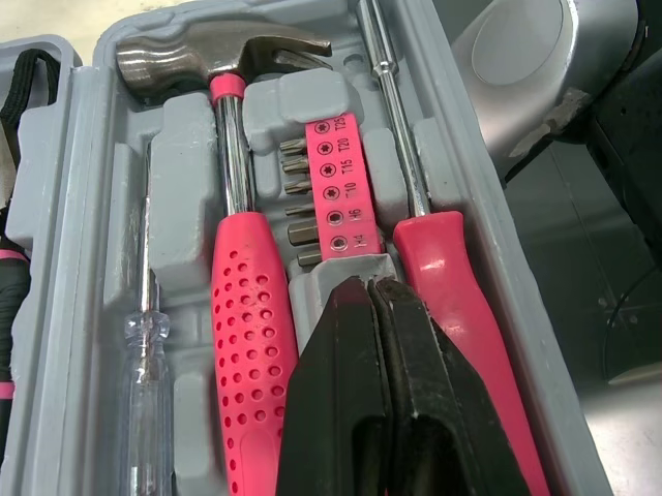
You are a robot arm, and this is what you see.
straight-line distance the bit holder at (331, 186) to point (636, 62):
206 mm
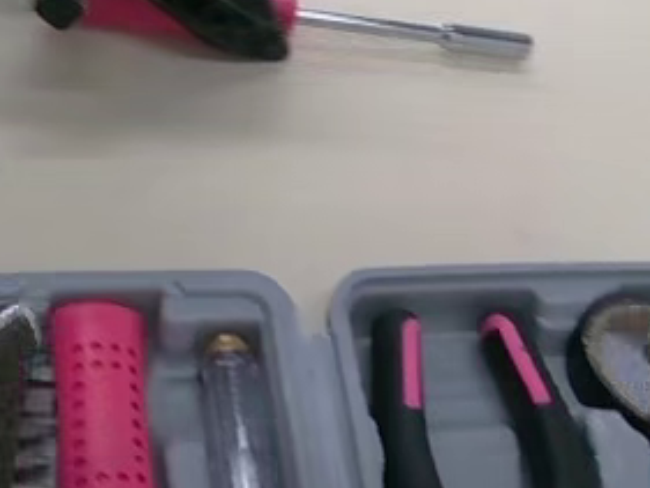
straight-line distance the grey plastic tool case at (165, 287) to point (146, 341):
14 mm
